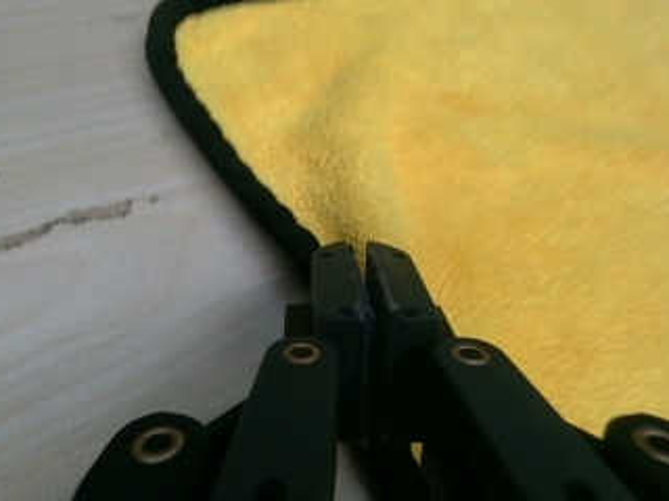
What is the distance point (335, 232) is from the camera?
123mm

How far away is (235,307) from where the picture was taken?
11.8cm

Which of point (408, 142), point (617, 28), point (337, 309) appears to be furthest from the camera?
point (617, 28)

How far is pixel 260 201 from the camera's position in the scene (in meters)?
0.133

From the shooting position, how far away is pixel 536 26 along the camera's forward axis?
214 millimetres

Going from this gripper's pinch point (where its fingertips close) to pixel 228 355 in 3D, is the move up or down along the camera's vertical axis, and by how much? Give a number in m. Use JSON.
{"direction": "down", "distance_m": 0.019}

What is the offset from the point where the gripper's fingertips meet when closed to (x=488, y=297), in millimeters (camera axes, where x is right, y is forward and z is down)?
(40, 22, 6)

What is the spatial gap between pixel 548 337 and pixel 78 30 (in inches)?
7.27

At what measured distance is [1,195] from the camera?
0.390 feet

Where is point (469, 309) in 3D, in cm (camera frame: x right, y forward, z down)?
(3.9, 13.2, 1.7)

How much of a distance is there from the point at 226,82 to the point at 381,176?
0.210 feet

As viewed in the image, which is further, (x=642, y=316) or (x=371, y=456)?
(x=642, y=316)

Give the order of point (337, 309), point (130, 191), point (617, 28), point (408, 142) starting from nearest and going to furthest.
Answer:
point (337, 309)
point (130, 191)
point (408, 142)
point (617, 28)

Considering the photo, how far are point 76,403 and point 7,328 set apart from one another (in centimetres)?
2.5

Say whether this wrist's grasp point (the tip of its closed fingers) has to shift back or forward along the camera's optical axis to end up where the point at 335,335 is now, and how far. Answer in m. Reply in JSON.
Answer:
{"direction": "back", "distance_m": 0.036}

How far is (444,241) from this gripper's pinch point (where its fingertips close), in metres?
0.041

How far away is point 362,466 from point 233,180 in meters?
0.087

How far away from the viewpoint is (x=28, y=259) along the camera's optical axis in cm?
11.2

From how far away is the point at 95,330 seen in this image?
0.354ft

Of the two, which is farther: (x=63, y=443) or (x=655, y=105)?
(x=655, y=105)

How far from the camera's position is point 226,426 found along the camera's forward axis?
0.205ft

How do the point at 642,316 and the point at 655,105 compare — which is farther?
the point at 655,105

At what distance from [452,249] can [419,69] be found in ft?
0.259

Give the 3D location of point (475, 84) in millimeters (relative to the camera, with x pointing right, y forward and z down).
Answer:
(56, 181, -66)

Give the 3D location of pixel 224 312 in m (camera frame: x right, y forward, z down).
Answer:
(-0.029, 0.117, 0.016)

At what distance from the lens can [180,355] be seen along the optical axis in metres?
0.109

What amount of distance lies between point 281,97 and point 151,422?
0.126 meters
